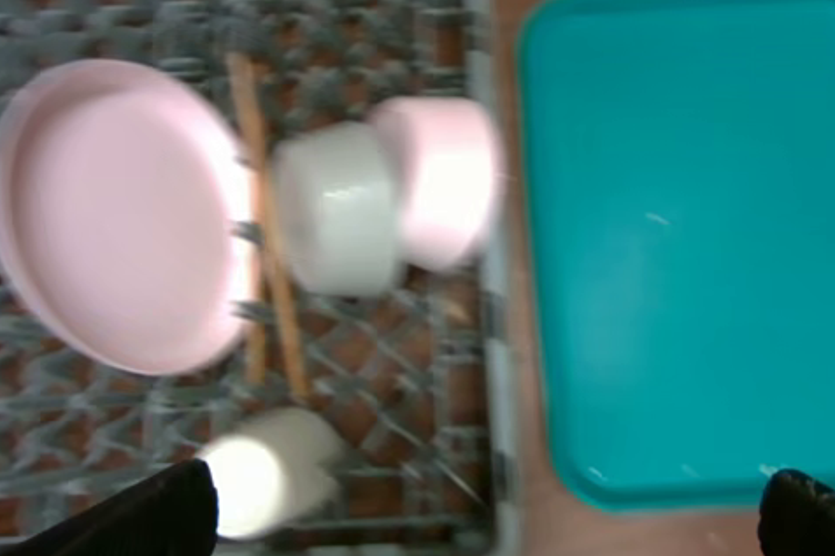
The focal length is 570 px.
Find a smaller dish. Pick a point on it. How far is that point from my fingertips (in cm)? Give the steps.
Where the fingertips would meet: at (485, 490), depth ≈ 9.5 cm
Smaller dish: at (116, 179), depth ≈ 33.9 cm
Ahead = object depth - fingertip depth = 33.9 - 9.5 = 24.4 cm
Right of the fingertips ≈ -22.4 cm
Down from the fingertips ≈ -9.9 cm
Straight-line distance = √(ahead² + right² + down²) = √(24.4² + (-22.4)² + (-9.9)²) = 34.6 cm
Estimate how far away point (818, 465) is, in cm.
42.3
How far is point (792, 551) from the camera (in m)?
0.086
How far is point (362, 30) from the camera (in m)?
0.468
